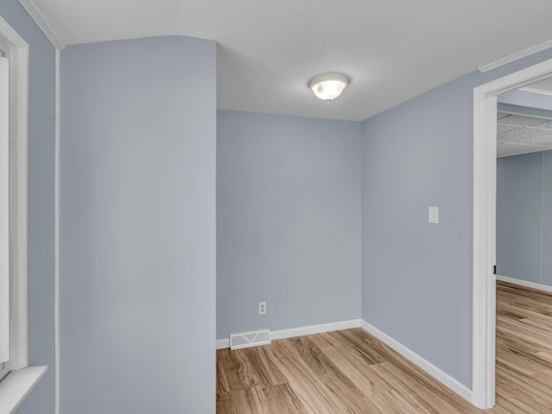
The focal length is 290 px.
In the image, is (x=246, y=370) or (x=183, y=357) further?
(x=246, y=370)

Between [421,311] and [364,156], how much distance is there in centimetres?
165

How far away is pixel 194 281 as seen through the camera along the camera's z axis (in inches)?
62.8

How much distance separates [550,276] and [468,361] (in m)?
4.10

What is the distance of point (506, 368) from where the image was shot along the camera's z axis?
8.30 ft

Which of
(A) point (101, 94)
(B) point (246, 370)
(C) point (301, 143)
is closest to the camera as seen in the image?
(A) point (101, 94)

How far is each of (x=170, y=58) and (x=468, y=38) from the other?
5.46 ft

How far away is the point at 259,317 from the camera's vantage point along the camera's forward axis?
2927mm

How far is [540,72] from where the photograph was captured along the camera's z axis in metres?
1.72

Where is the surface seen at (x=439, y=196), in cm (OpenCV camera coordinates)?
(129, -8, 235)

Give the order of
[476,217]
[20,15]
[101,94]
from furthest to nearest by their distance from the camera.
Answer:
[476,217], [101,94], [20,15]

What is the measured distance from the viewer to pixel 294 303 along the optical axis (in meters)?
3.06

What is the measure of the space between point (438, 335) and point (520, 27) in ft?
6.95

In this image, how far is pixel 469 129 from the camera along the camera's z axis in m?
2.11

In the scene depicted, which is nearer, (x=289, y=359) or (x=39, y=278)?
(x=39, y=278)

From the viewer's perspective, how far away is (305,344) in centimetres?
289

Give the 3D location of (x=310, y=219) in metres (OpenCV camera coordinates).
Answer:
(0.37, 0.13, 3.11)

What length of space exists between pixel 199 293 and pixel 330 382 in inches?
55.7

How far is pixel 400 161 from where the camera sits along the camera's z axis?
2.75 metres

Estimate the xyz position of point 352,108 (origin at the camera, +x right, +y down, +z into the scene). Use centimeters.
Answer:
(74, -96, 284)

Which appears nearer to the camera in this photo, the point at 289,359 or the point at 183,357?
the point at 183,357

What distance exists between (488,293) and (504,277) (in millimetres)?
4513

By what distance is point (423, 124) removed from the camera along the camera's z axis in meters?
2.50
